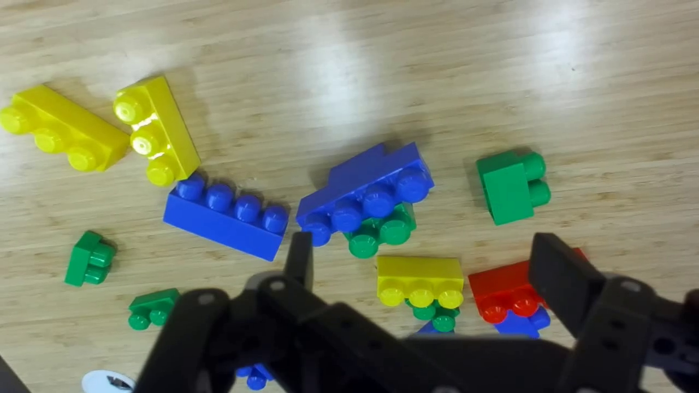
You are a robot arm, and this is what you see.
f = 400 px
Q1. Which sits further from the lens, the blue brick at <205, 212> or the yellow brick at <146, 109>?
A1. the blue brick

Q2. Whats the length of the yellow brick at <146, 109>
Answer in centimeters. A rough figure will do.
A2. 9 centimeters

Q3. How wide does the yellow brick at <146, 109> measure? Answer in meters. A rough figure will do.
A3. 0.05 meters

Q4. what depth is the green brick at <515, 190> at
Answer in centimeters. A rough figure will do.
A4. 39 centimeters

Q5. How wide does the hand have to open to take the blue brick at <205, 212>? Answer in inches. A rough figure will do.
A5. 2 inches

